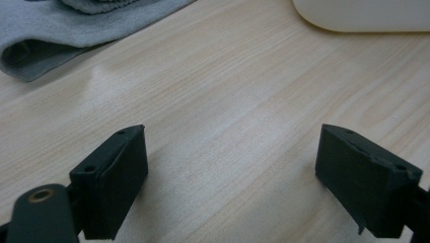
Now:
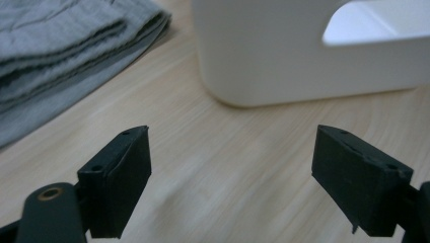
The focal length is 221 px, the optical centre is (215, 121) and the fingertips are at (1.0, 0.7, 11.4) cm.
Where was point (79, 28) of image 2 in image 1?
out of view
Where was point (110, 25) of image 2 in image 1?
out of view
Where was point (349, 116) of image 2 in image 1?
out of view
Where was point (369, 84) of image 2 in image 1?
out of view
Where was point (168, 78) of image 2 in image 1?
[255, 3]
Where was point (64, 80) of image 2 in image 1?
out of view
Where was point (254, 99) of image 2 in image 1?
[349, 24]
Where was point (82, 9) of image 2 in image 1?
out of view
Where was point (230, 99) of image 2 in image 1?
[322, 22]
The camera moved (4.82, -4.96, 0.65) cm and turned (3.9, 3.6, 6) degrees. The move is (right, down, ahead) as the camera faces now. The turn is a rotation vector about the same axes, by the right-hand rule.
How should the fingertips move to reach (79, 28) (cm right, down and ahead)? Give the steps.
In image 1: out of view, so can't triangulate
Estimated depth ≈ 16.6 cm
Right of the camera = (x − centre x) × depth / focal length = (79 − 215) × 16.6 / 221 = -10.2 cm
Down from the camera = (y − centre y) × depth / focal length = (28 − 121) × 16.6 / 221 = -7.0 cm
From the fingertips = (right, down, depth) − fingertips = (-10.2, -7.0, 16.6) − (1.0, 0.7, 11.4) = (-11.2, -7.7, 5.2) cm
Between the fingers? no
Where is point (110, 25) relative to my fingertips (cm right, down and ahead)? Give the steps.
In image 1: out of view, so can't triangulate
Estimated depth ≈ 17.4 cm
Right of the camera = (x − centre x) × depth / focal length = (110 − 215) × 17.4 / 221 = -8.3 cm
Down from the camera = (y − centre y) × depth / focal length = (25 − 121) × 17.4 / 221 = -7.6 cm
From the fingertips = (right, down, depth) − fingertips = (-8.3, -7.6, 17.4) − (1.0, 0.7, 11.4) = (-9.3, -8.3, 6.0) cm
Between the fingers? no
